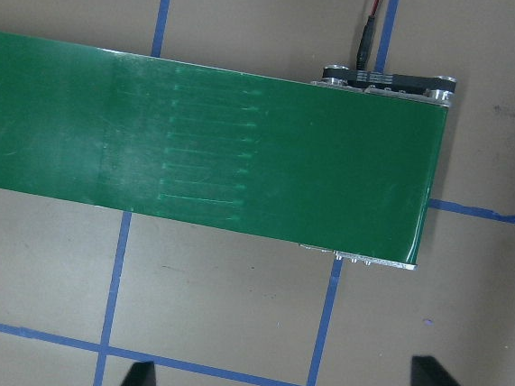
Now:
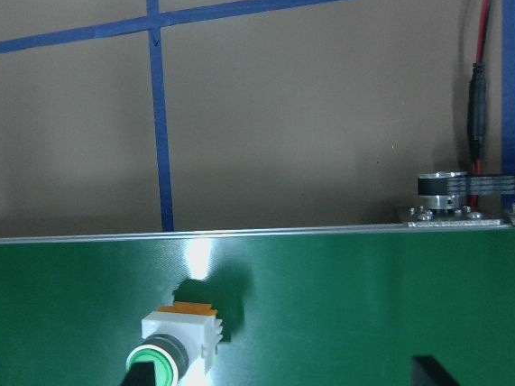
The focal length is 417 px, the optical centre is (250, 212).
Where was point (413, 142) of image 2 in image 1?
[326, 55]
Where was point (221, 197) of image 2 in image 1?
[195, 63]
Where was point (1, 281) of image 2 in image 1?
[26, 69]
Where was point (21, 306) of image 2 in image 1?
[38, 89]
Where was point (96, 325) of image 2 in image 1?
[96, 112]
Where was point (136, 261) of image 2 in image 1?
[137, 73]
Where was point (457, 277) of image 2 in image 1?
[333, 117]
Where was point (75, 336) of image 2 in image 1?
[77, 118]
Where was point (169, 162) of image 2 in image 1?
[163, 30]
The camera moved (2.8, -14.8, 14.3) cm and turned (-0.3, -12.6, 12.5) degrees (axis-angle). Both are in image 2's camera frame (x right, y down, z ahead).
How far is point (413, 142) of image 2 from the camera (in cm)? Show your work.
Same point in image 1: (326, 55)
Lens distortion: small
Without the rotation = (326, 55) rotated by (0.3, 12.6, -12.5) degrees = (386, 19)
Shift in y = 19 - 142 = -123 px
Pixels from centre = 19 - 212 = -193 px
Depth = (focal length * move down - pixels from centre * move ahead) / shift = (417 * (-14.8) - (-193) * 14.3) / (-123) = (-6171.6 - (-2759.9)) / (-123) = -3411.7 / (-123) = 27.7 cm
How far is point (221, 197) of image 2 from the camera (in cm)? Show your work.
Same point in image 1: (195, 63)
Lens distortion: small
Without the rotation = (195, 63) rotated by (0.3, 12.6, -12.5) degrees = (255, 68)
Shift in y = 68 - 197 = -129 px
Pixels from centre = 68 - 212 = -144 px
Depth = (focal length * move down - pixels from centre * move ahead) / shift = (417 * (-14.8) - (-144) * 14.3) / (-129) = (-6171.6 - (-2059.2)) / (-129) = -4112.4 / (-129) = 31.9 cm
